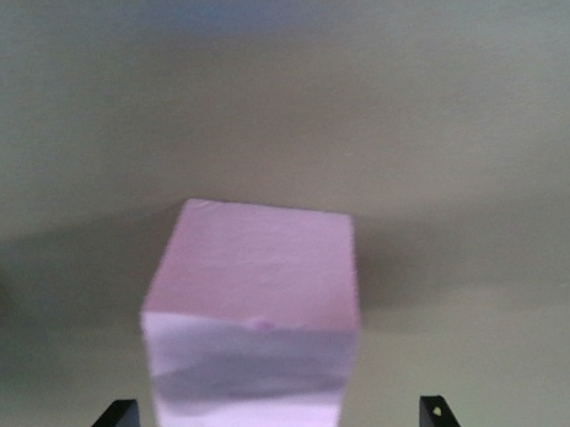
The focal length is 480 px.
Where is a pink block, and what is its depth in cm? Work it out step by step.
Position in the image: (251, 314)
Edge pixels: (143, 310), (358, 329)
Apparent size = sqrt((358 - 143)^2 + (329 - 310)^2) = 216 px
True size ≈ 6.2 cm
Distance = focal length * true size / apparent size = 480 * 6.2 / 216 = 13.8 cm
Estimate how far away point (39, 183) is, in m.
0.175
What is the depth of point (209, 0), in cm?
13.8
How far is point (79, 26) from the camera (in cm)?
14.2
